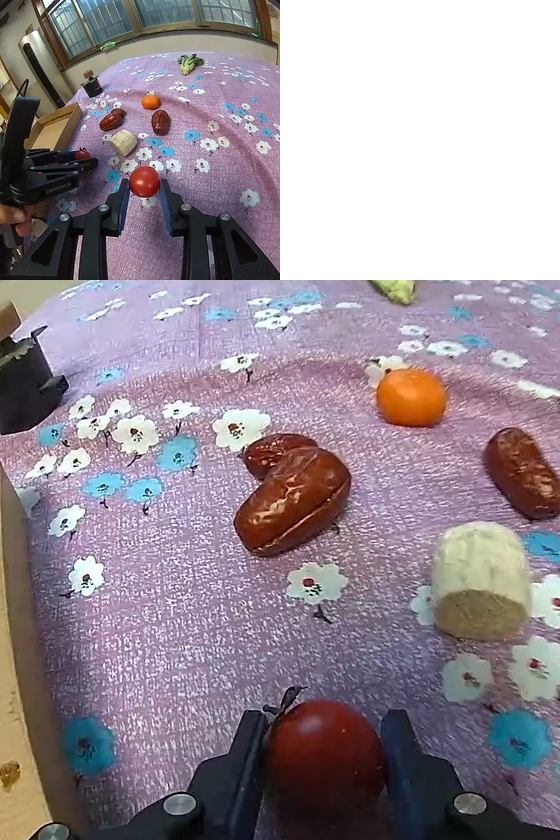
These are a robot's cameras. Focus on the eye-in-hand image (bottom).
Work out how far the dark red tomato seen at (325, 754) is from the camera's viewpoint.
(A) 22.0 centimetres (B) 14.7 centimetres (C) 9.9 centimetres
C

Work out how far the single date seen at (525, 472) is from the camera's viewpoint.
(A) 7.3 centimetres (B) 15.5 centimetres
B

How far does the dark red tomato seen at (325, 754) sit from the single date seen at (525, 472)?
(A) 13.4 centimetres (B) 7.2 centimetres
A

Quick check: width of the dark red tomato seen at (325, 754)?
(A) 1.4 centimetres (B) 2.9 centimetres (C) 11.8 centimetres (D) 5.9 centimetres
B

